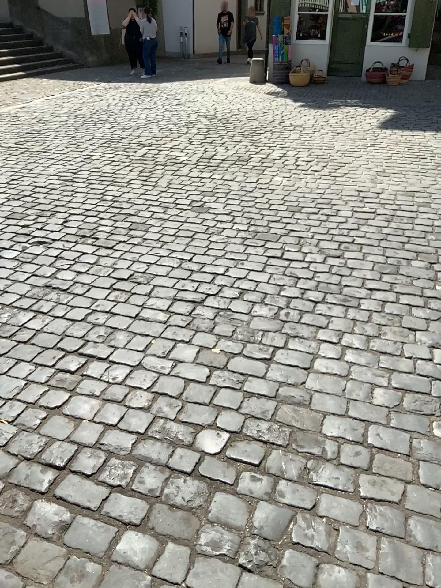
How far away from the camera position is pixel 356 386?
2.25m

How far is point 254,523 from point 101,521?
0.53 metres

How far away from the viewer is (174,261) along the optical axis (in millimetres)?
3344

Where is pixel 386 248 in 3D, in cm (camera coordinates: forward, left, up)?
(346, -117, 31)

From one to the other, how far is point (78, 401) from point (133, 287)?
1033 mm

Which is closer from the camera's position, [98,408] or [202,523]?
[202,523]

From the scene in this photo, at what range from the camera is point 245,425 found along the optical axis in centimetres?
206

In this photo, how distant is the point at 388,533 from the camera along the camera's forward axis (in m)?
1.63

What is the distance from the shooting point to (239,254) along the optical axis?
11.2 ft

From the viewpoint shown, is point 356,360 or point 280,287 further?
point 280,287

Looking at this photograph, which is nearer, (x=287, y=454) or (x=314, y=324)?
(x=287, y=454)

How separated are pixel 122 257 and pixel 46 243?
694mm

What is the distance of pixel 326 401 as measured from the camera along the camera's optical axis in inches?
85.1

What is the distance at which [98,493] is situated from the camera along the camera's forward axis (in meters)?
1.77

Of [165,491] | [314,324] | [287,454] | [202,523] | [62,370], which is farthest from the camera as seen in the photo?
[314,324]

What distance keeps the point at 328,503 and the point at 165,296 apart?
5.23 ft

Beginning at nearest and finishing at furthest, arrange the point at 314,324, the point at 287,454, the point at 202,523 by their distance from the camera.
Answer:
the point at 202,523 → the point at 287,454 → the point at 314,324

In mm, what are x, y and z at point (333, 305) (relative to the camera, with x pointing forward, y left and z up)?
(2826, -645, -76)

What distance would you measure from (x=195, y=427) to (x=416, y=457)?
0.88 m

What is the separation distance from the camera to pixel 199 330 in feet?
8.68

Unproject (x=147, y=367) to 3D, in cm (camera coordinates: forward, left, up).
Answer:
(238, 36, -37)

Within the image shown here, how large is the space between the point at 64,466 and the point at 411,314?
6.40 ft

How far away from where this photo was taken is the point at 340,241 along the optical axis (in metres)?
3.55
